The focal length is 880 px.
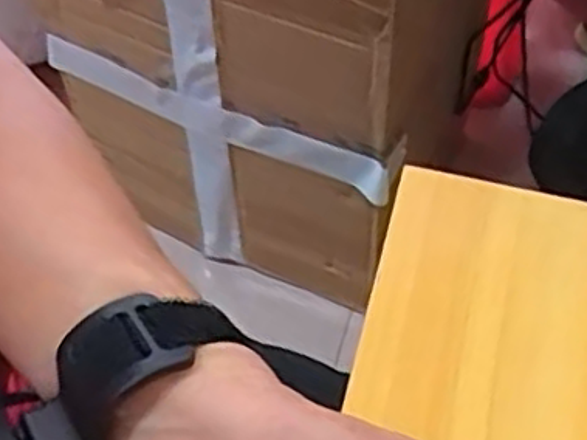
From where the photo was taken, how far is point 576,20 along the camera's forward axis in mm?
1147

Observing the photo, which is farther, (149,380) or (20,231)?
(20,231)

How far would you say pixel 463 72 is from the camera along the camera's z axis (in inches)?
36.33

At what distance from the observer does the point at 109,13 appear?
759 millimetres

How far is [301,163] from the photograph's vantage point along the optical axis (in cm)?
79.9

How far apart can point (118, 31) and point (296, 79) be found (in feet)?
0.55

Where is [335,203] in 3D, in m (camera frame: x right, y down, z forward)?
(0.041, -0.015, 0.821)

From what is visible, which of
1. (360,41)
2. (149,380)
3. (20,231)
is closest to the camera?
(149,380)

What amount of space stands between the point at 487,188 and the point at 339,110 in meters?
0.33

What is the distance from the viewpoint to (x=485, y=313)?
0.37 meters

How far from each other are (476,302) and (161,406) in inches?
6.78

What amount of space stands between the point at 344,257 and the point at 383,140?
177mm

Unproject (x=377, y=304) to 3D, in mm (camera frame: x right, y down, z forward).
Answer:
(37, 36, 378)

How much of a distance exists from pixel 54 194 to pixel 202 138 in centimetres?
52.4

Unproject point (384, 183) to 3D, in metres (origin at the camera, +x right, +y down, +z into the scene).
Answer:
(0.080, -0.031, 0.759)

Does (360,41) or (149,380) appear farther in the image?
(360,41)

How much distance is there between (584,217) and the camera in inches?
15.60

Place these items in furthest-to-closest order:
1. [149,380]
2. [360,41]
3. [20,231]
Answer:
[360,41], [20,231], [149,380]

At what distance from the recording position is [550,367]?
357 mm

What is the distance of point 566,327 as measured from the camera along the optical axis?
367mm

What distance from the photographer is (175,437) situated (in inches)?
9.67

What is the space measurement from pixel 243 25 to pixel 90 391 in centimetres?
47.9
